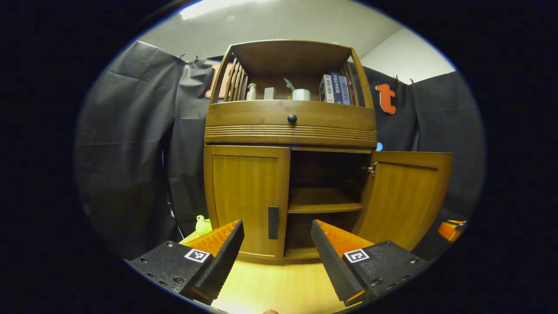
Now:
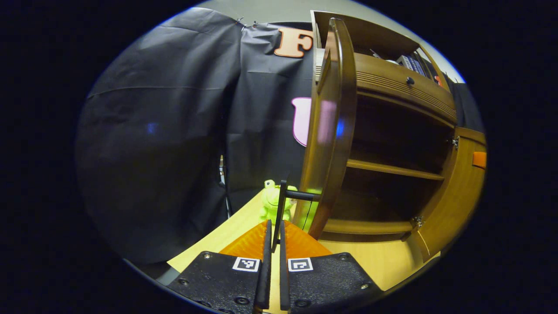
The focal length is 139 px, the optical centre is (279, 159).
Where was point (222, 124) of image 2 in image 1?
[163, 169]
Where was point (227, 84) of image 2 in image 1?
[162, 135]
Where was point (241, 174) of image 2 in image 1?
[185, 210]
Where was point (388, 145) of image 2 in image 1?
[311, 176]
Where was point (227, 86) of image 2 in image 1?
[162, 137]
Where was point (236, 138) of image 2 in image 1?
[175, 181]
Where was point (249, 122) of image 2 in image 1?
[183, 166]
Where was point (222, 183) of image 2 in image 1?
[172, 216]
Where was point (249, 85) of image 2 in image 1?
[181, 133]
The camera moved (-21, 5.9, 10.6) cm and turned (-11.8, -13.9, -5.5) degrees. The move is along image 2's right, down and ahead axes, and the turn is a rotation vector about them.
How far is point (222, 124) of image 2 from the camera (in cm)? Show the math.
Match in image 1: (163, 169)
Lens distortion: too large to triangulate
Depth: about 57.5 cm
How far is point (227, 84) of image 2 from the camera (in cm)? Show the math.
Match in image 1: (162, 135)
Lens distortion: too large to triangulate
Depth: about 48.2 cm
